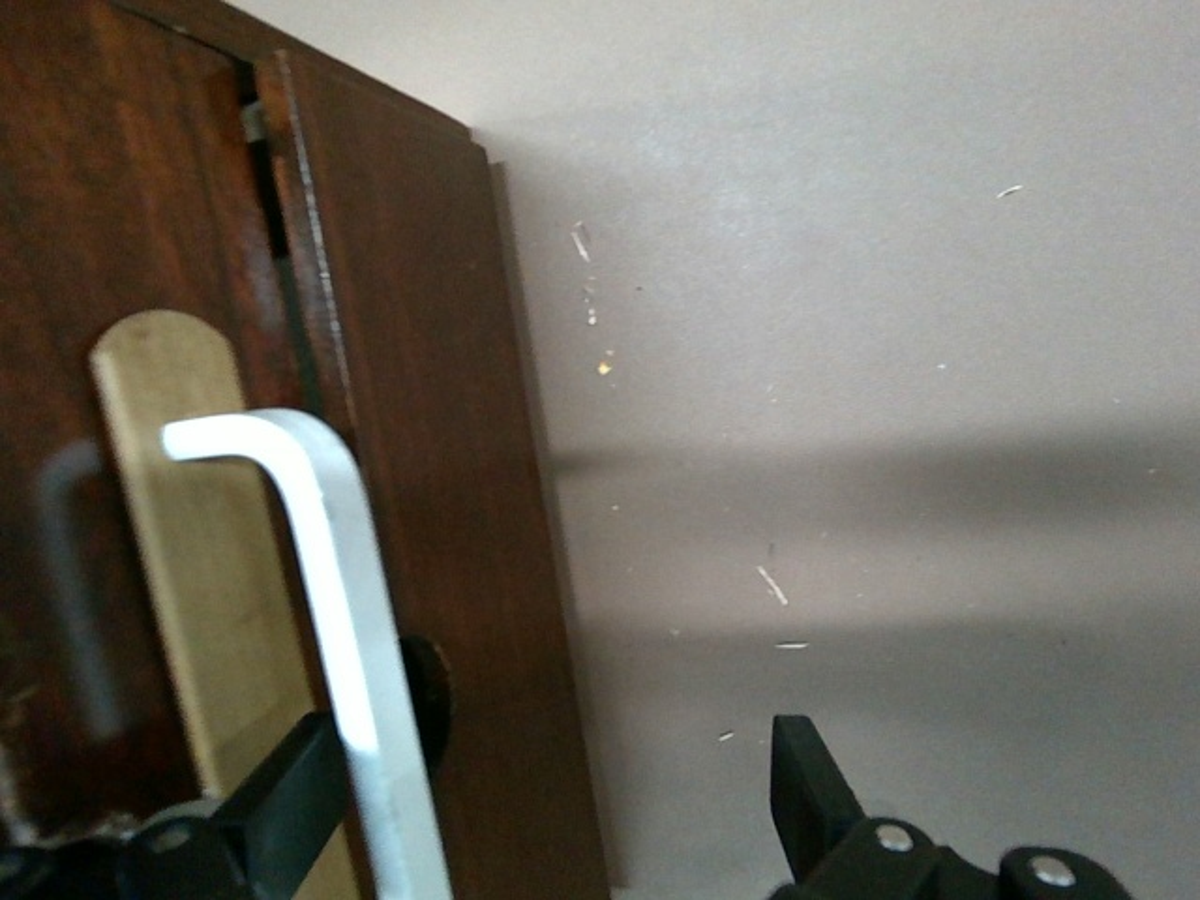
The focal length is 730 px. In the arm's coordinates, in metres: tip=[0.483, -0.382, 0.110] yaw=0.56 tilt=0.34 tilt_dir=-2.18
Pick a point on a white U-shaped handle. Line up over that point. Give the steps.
White U-shaped handle: at (293, 445)
Spot straight below the gripper: (673, 557)
Offset right in the picture: about -0.035 m
Offset up in the picture: about 0.072 m
Picture right, in the arm's axes = (cos(yaw), sin(yaw)) = (cos(0.56), sin(0.56)) = (0.847, 0.531)
Picture up, in the arm's axes = (-sin(yaw), cos(yaw)) = (-0.531, 0.847)
Move = offset right * picture right + offset up * picture up = -0.035 * (0.847, 0.531) + 0.072 * (-0.531, 0.847) = (-0.068, 0.042) m
Target = tip + move = (0.483, -0.382) + (-0.068, 0.042) = (0.415, -0.340) m
Distance to move = sqrt((-0.068)^2 + 0.042^2) = 0.080 m
Lined up to begin with (within 0.02 m)? 0.080 >= 0.02, so no
